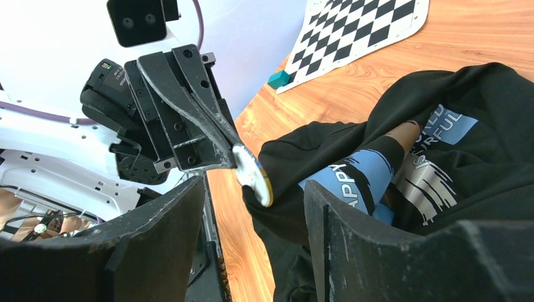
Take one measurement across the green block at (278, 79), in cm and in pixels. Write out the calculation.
Physical size: about 5.2 cm
Opposite edges: (269, 84), (288, 74)
Apparent size = sqrt((288 - 269)^2 + (84 - 74)^2) = 21 px
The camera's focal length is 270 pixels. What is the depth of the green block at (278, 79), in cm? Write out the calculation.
Distance = focal length * physical size / apparent size = 270 * 5.2 / 21 = 66.9 cm
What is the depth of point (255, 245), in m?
0.410
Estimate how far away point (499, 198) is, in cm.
18.5
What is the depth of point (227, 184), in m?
0.584
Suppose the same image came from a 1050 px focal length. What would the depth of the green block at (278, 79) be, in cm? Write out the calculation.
Distance = focal length * physical size / apparent size = 1050 * 5.2 / 21 = 260.0 cm
